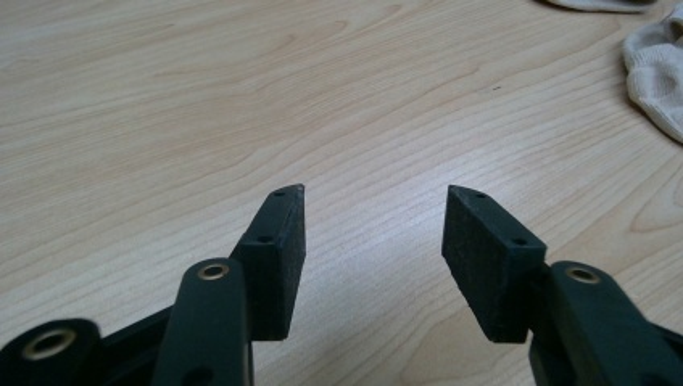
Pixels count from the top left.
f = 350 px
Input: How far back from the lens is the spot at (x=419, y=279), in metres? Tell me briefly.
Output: The depth of the spot at (x=419, y=279) is 0.149 metres.
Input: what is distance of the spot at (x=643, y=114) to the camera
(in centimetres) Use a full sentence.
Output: Along the camera's viewing axis, the spot at (x=643, y=114) is 20.5 centimetres out.
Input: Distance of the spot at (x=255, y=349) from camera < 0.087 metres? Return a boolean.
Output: False
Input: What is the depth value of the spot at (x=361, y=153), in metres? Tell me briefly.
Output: The spot at (x=361, y=153) is at a depth of 0.189 metres.
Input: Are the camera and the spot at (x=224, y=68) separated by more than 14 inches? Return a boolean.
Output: False
